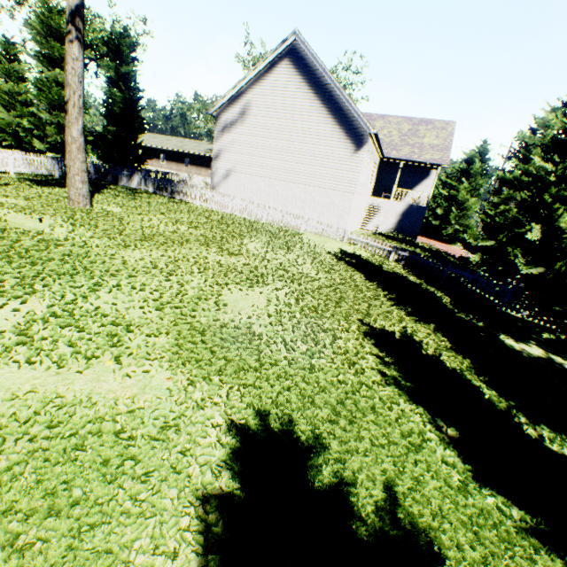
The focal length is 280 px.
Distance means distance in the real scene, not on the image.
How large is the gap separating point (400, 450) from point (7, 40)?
4300cm

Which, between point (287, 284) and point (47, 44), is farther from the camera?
point (47, 44)

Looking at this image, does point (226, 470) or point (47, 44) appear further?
point (47, 44)

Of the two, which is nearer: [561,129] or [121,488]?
[121,488]

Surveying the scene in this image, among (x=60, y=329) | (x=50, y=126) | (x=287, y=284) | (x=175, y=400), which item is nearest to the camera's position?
(x=175, y=400)

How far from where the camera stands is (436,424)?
4859mm

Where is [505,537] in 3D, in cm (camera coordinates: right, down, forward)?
(263, 300, 336)

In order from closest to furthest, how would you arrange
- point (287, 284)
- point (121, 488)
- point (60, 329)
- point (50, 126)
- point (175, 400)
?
point (121, 488)
point (175, 400)
point (60, 329)
point (287, 284)
point (50, 126)

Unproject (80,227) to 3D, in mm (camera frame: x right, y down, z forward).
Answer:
(-6668, -1845, 9297)

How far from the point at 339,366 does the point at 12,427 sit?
15.2ft

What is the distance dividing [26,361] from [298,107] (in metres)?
18.1

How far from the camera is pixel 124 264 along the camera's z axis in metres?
7.23

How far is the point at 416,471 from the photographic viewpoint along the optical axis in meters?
3.85

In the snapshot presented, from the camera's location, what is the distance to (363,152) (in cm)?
1636

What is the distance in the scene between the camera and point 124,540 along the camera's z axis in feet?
7.93

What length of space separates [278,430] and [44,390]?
116 inches

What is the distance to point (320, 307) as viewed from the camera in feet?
24.5

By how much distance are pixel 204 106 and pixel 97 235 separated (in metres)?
83.7

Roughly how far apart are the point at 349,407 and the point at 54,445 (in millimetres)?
3781

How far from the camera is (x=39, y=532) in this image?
2.29 metres

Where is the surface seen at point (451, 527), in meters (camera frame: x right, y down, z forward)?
(1.94, 2.82, 3.28)

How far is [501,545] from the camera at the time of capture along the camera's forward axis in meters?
3.28

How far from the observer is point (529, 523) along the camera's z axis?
374 cm
